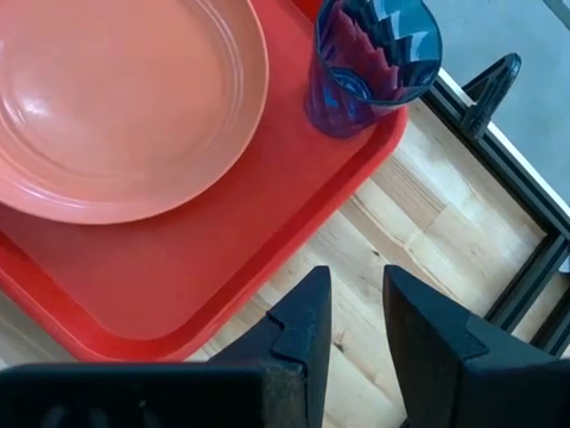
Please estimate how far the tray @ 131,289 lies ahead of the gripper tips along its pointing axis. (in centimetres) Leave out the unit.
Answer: 17.2
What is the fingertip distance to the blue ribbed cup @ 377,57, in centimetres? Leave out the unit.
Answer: 24.5
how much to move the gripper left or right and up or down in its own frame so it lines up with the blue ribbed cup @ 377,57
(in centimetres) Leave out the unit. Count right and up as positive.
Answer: 3.1, 6.5
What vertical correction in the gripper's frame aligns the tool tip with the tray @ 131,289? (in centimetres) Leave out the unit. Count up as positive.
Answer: -10.9
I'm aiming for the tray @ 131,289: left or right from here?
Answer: left
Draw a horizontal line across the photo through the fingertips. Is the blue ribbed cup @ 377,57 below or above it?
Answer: above
